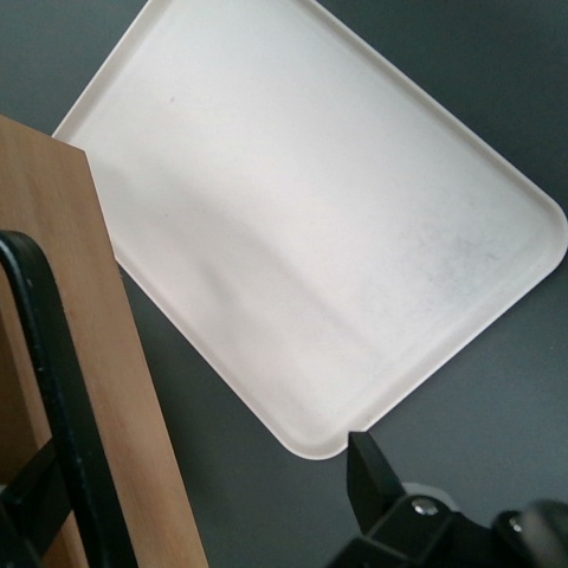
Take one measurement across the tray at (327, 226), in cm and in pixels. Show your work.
True size ~ 27.4 cm
Edges: (160, 308), (411, 81)
Size in pixels = sqrt((411 - 160)**2 + (308 - 81)**2) = 338 px
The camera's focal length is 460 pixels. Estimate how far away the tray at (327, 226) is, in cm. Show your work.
Distance = focal length * true size / size in pixels = 460 * 27.4 / 338 = 37.3 cm
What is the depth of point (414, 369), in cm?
35.1
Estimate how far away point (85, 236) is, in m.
0.219
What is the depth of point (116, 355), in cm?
21.2
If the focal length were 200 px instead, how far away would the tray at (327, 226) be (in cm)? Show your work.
Distance = focal length * true size / size in pixels = 200 * 27.4 / 338 = 16.2 cm
